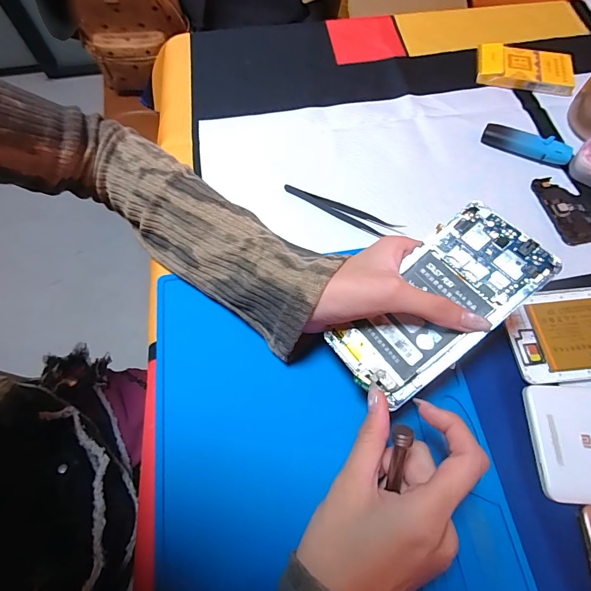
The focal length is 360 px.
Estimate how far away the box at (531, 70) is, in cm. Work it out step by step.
Edges: (476, 62), (574, 75)
Real span across the view ≈ 11.2 cm
Apparent span = √((574 − 476)² + (75 − 62)²) = 99 px
Distance from the camera = focal length × real span ÷ apparent span = 360 × 11.2 ÷ 99 = 40.7 cm
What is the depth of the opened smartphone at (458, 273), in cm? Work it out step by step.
Edges: (354, 377), (522, 231)
Real span across the view ≈ 14.7 cm
Apparent span = √((522 − 354)² + (377 − 231)²) = 223 px
Distance from the camera = focal length × real span ÷ apparent span = 360 × 14.7 ÷ 223 = 23.7 cm
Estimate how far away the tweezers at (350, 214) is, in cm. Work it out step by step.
Edges: (284, 185), (394, 229)
Real span across the view ≈ 11.0 cm
Apparent span = √((394 − 284)² + (229 − 185)²) = 118 px
Distance from the camera = focal length × real span ÷ apparent span = 360 × 11.0 ÷ 118 = 33.6 cm
